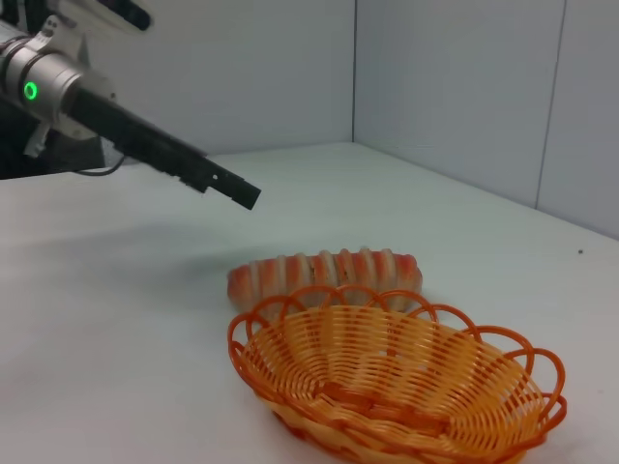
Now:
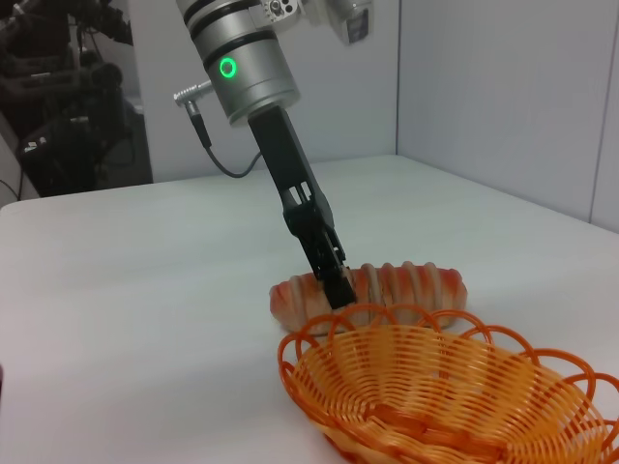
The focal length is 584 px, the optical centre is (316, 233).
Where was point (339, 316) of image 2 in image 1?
[290, 297]
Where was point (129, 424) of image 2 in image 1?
[75, 407]
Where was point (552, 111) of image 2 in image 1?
[501, 100]
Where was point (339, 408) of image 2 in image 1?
[289, 386]
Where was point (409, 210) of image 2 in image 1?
[363, 196]
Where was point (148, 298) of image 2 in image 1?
[97, 282]
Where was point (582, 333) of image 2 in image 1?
[524, 313]
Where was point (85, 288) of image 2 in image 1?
[31, 273]
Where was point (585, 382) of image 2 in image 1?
[524, 357]
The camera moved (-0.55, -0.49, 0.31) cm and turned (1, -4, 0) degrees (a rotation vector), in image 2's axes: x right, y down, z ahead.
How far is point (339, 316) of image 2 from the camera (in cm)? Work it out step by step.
In image 1: (290, 297)
Lens distortion: small
Without the rotation = (290, 297) rotated by (-1, 4, 0) degrees = (331, 307)
Shift in y = 307 − 316 = -9 px, too small to triangulate
Estimated depth ≈ 40.5 cm
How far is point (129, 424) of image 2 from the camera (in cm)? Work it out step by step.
In image 1: (75, 407)
Lens distortion: small
Without the rotation = (75, 407) rotated by (-1, 4, 0) degrees = (120, 414)
Shift in y = 414 − 424 = -10 px
Pixels from centre = 414 − 233 = 181 px
Depth = (focal length × move down − pixels from centre × move ahead) / shift = (584 × (-0.49) − 181 × 0.31) / (-10) = (-286.16 − 56.11) / (-10) = -342.27 / (-10) = 34.2 cm
